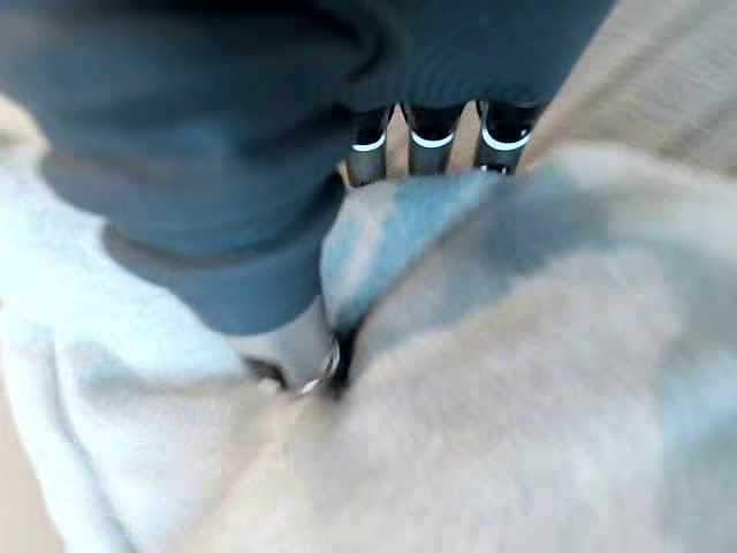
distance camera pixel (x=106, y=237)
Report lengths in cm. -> 6.3cm
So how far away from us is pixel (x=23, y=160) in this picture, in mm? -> 97mm
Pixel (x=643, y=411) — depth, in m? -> 0.084m
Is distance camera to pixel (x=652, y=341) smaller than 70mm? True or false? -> false
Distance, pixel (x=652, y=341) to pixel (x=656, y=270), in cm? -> 2.2cm
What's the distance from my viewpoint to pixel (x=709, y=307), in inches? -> 3.7in
